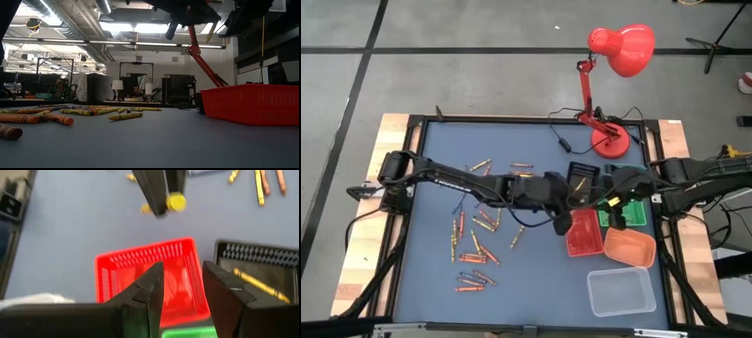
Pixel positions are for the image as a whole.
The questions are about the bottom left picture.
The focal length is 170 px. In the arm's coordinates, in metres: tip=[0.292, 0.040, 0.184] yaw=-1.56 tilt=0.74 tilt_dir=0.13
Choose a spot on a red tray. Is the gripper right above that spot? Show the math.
Red tray: at (178, 277)
Where the gripper would land: (186, 295)
Gap right in the image ≈ -0.012 m
Gap up in the image ≈ 0.028 m
Image right, in the arm's axes = (cos(yaw), sin(yaw)) = (cos(-1.56), sin(-1.56)) = (0.011, -1.000)
Image up, in the arm's axes = (-sin(yaw), cos(yaw)) = (1.000, 0.011)
Move = gap right * image right + gap up * image up = -0.012 * (0.011, -1.000) + 0.028 * (1.000, 0.011) = (0.028, 0.012) m
Target = tip + move = (0.292, 0.040) + (0.028, 0.012) = (0.320, 0.052) m
Distance to move = sqrt(0.028^2 + 0.012^2) = 0.030 m
Lined up (within 0.02 m)? 0.030 >= 0.02, so no
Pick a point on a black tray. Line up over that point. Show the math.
Black tray: at (272, 272)
Where the gripper would land: (186, 295)
Gap right in the image ≈ 0.143 m
Gap up in the image ≈ 0.033 m
Image right, in the arm's axes = (cos(yaw), sin(yaw)) = (cos(-1.56), sin(-1.56)) = (0.011, -1.000)
Image up, in the arm's axes = (-sin(yaw), cos(yaw)) = (1.000, 0.011)
Move = gap right * image right + gap up * image up = 0.143 * (0.011, -1.000) + 0.033 * (1.000, 0.011) = (0.035, -0.143) m
Target = tip + move = (0.292, 0.040) + (0.035, -0.143) = (0.327, -0.103) m
Distance to move = sqrt(0.035^2 + (-0.143)^2) = 0.147 m
Already lined up (within 0.02 m)? 0.147 >= 0.02, so no
